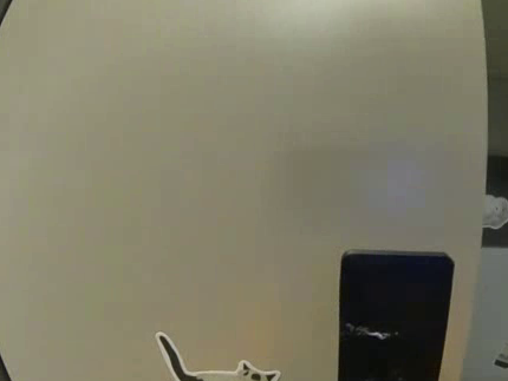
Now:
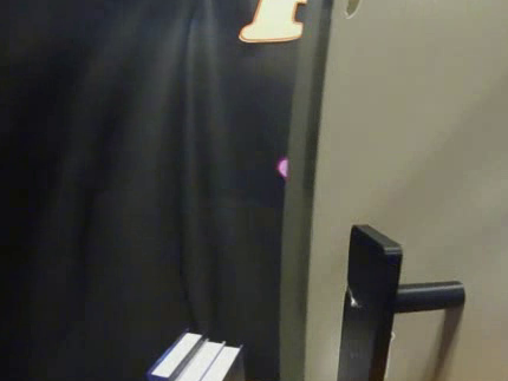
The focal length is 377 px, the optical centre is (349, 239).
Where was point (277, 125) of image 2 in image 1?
hidden
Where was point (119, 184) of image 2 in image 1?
hidden
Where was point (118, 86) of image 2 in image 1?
hidden
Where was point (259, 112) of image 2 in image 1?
hidden
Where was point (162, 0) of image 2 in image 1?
hidden
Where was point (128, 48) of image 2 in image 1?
hidden
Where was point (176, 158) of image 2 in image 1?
hidden
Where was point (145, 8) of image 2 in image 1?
hidden
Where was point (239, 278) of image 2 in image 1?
hidden
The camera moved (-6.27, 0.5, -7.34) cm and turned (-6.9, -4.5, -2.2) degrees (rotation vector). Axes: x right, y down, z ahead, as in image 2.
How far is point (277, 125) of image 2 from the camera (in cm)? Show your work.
Match in image 1: hidden, so can't triangulate
Depth by eye ≈ 74.5 cm
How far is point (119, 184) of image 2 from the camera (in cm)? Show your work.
Match in image 1: hidden, so can't triangulate
Depth by eye ≈ 72.6 cm
